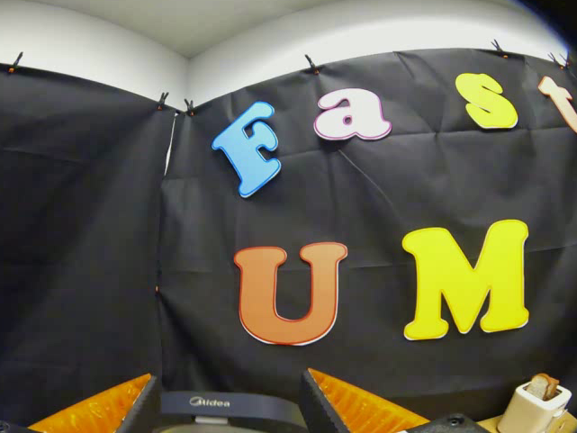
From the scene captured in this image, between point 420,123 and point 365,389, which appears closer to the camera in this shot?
point 365,389

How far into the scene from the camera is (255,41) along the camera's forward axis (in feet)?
4.328

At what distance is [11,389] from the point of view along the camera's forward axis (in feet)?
1.113

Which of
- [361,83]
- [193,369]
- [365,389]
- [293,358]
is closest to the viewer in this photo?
[365,389]

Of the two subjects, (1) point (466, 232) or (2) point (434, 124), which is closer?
(1) point (466, 232)

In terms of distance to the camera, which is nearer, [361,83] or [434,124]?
[434,124]

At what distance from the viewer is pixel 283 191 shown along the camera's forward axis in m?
0.782

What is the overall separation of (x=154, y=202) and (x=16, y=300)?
55.8 centimetres

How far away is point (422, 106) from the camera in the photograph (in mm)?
670

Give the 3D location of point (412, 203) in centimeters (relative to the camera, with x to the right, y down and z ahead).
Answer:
(29.0, -4.1, 62.4)

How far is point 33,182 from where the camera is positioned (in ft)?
1.796

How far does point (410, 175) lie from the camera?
2.113ft

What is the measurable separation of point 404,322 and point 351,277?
0.173 m

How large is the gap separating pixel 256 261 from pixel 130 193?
1.545 feet

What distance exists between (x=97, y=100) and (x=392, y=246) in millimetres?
1028

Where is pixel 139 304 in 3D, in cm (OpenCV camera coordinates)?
(-43.0, 28.6, 71.0)

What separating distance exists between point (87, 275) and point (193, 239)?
338mm

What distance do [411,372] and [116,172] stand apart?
1.032 meters

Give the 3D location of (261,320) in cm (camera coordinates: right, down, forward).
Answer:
(-6.1, 29.2, 66.8)

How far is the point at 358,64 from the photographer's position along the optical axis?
30.92 inches

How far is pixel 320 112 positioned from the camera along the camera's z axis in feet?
2.599

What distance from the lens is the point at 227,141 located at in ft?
2.938

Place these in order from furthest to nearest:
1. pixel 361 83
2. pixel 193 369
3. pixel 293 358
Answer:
pixel 361 83 → pixel 193 369 → pixel 293 358
